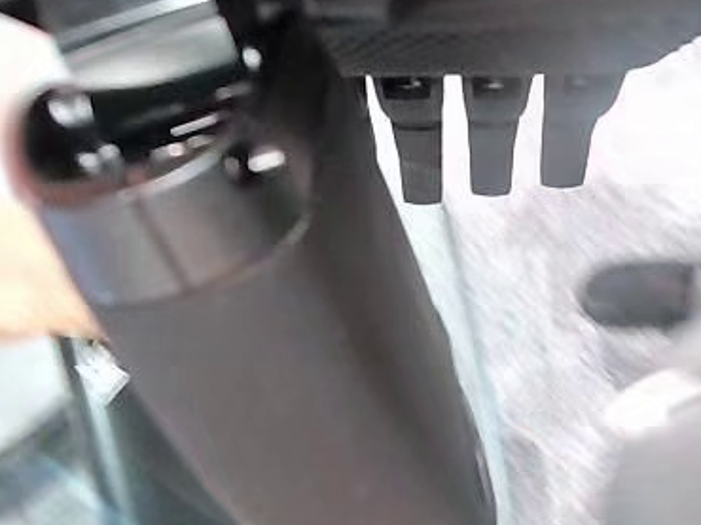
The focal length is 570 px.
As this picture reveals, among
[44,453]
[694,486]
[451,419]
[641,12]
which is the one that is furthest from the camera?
[44,453]

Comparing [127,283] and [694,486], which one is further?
[694,486]

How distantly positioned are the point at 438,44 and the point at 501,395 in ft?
2.026

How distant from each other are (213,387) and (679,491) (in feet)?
0.507

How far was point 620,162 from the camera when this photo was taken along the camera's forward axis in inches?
22.24

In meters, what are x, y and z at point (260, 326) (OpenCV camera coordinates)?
(-0.011, 0.008, 0.073)

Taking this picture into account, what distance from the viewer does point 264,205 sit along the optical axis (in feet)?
0.213

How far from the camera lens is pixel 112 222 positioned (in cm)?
6.3

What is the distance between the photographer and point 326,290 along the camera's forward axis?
0.074 metres

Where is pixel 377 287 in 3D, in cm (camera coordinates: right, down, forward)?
(0.4, 0.3, 8.1)

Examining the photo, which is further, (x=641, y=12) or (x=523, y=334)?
(x=523, y=334)

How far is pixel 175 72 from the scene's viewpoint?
6.5 centimetres

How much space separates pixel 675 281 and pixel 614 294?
60 millimetres

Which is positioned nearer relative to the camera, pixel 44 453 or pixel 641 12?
pixel 641 12

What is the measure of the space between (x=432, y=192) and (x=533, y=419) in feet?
1.809

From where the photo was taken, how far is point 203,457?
89 millimetres

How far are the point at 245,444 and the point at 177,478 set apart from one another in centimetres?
35.5

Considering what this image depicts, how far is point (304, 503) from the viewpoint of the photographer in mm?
95

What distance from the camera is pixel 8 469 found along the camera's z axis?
48.7cm

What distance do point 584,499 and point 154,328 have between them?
0.637 m

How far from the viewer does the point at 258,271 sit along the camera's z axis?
0.068 metres

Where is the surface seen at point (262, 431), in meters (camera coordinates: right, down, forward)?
(-0.012, 0.023, 0.084)

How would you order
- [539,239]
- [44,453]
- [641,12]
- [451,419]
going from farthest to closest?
[539,239] > [44,453] > [451,419] > [641,12]
